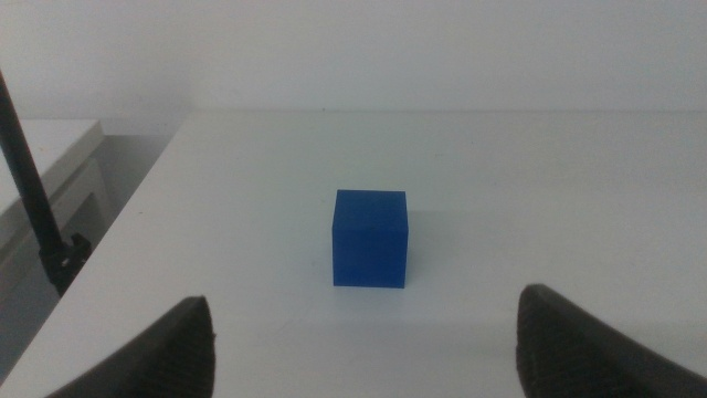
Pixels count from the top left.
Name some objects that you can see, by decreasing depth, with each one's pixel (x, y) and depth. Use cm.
black metal stand: [62, 262], 46.9 cm
blue cube: [370, 230], 32.4 cm

